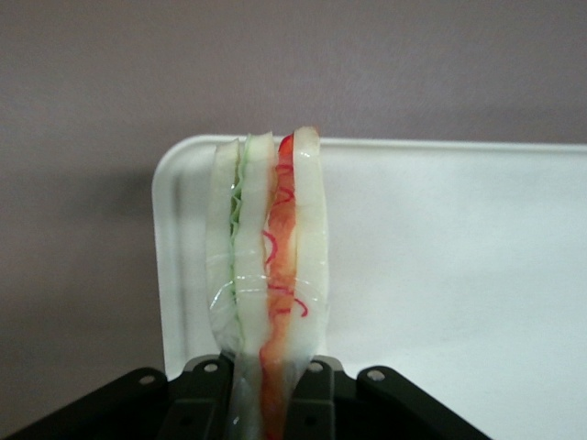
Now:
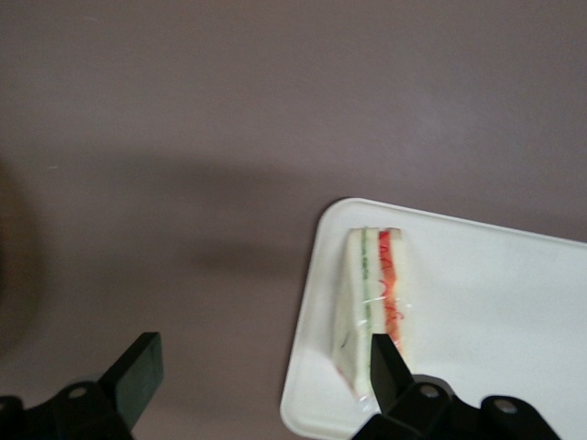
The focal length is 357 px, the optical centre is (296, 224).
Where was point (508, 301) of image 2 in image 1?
[475, 258]
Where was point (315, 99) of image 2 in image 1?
out of view
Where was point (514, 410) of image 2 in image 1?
on the gripper
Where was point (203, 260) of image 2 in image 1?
[3, 279]
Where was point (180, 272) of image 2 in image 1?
out of view
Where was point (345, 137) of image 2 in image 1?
[166, 43]
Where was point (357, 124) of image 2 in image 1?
[180, 18]
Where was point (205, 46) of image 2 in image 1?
out of view
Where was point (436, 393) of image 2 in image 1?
on the gripper
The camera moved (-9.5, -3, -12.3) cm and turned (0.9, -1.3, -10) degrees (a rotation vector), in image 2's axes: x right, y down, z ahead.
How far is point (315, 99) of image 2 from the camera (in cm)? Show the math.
In image 1: out of view, so can't triangulate
Estimated depth: about 32.0 cm
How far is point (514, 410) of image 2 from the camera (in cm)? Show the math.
In image 1: it moves with the camera, so can't triangulate
Estimated depth: about 9.4 cm
